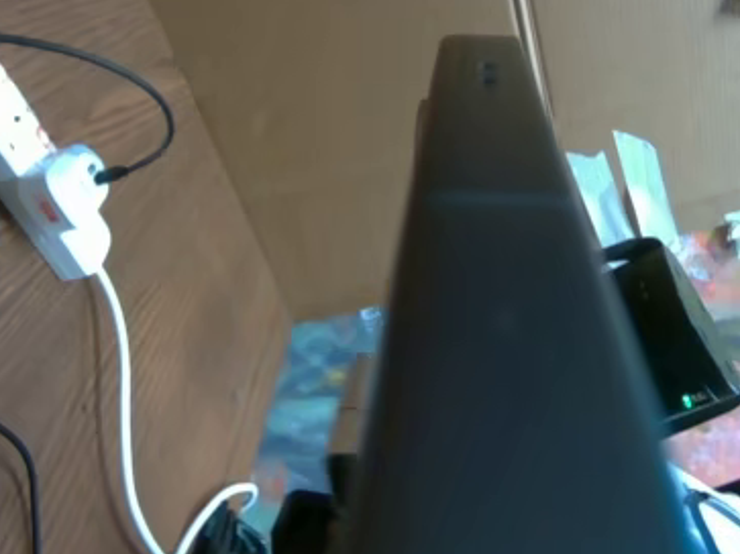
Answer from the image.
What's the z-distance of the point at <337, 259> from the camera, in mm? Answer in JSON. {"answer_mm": 1000}
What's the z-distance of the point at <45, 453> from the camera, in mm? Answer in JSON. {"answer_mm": 483}
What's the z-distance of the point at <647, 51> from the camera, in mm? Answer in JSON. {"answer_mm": 813}
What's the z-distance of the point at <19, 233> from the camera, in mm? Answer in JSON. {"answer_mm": 509}
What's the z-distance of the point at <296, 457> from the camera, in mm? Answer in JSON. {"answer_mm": 1233}
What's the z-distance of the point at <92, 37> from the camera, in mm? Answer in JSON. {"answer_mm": 674}
